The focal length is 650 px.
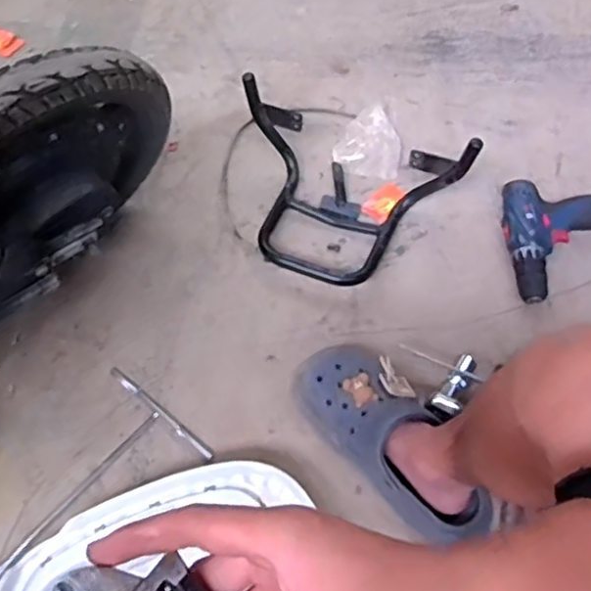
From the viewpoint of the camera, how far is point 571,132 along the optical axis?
3.309ft

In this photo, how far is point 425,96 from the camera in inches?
41.51

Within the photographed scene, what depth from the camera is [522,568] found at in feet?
0.873

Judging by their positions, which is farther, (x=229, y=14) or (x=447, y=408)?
(x=229, y=14)

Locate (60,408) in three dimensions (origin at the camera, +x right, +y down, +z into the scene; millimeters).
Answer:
(-296, 141, 830)

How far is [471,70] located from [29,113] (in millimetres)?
755

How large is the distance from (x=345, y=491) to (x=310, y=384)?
0.129m

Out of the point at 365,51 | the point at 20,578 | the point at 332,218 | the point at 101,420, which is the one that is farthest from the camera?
the point at 365,51

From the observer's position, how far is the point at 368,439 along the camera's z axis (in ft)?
2.349

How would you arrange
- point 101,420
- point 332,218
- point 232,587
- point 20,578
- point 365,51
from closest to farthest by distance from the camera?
point 232,587 → point 20,578 → point 101,420 → point 332,218 → point 365,51

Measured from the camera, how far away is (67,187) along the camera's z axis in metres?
0.726

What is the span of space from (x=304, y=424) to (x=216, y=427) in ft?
0.355

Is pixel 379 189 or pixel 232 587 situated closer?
pixel 232 587

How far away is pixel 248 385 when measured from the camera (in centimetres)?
83.6

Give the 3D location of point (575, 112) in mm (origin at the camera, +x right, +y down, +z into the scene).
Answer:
(455, -298, 1036)

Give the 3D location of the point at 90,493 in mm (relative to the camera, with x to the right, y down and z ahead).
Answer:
(-240, 231, 778)

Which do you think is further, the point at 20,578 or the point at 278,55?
the point at 278,55

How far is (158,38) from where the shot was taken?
1.134 meters

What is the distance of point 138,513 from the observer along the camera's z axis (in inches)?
29.44

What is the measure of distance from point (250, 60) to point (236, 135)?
0.176m

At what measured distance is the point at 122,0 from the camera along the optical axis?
1.206 metres

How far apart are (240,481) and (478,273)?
0.432 m

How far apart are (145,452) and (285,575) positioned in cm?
57.0
